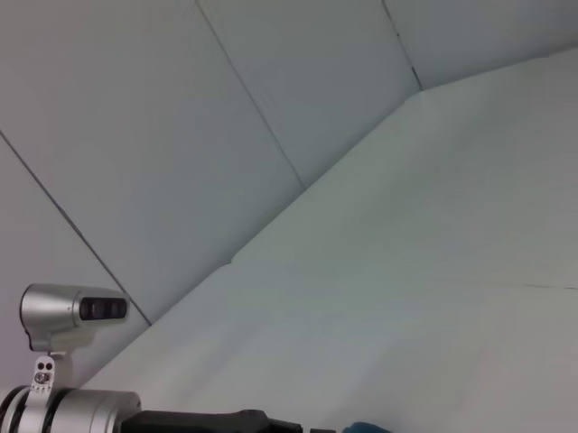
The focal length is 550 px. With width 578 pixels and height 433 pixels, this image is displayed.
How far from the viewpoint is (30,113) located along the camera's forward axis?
781 millimetres

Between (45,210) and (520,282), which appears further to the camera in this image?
(45,210)

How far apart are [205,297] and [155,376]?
0.548 feet

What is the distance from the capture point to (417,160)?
2.805 ft

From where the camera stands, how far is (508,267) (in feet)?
1.668

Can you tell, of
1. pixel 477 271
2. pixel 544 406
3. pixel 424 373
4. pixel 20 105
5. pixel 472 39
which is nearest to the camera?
pixel 544 406

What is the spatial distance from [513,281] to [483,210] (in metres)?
0.149

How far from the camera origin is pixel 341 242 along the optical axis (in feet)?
2.468

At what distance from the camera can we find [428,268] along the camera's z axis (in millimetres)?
578

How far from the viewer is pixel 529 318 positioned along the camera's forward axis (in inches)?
17.26

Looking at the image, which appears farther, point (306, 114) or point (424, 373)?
point (306, 114)

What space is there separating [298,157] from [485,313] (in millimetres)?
621

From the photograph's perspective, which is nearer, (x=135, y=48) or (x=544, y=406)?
(x=544, y=406)

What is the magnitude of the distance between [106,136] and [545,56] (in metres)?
0.742

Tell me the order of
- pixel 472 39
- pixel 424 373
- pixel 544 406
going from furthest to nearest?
1. pixel 472 39
2. pixel 424 373
3. pixel 544 406

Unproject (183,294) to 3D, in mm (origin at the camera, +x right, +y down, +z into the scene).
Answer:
(-183, 127, 910)

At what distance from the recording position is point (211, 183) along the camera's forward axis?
3.074 ft

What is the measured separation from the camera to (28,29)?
0.776m

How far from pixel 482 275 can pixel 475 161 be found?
26.5 cm

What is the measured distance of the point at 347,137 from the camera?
1.100 m

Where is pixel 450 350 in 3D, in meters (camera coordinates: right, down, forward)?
(0.129, 0.109, 0.454)

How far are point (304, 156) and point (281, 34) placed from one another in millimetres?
225

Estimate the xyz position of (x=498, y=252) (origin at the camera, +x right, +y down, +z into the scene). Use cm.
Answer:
(19.9, 3.3, 53.7)
